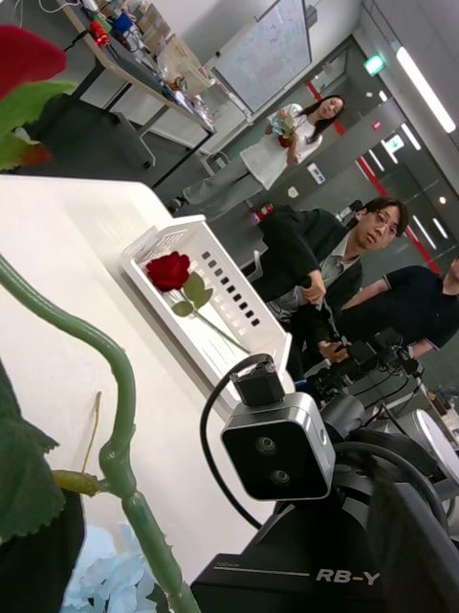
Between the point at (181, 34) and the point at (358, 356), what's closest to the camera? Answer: point at (358, 356)
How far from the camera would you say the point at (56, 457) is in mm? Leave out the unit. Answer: 392
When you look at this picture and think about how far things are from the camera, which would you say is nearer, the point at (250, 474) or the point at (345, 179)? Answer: point at (250, 474)
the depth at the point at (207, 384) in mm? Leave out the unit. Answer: 712
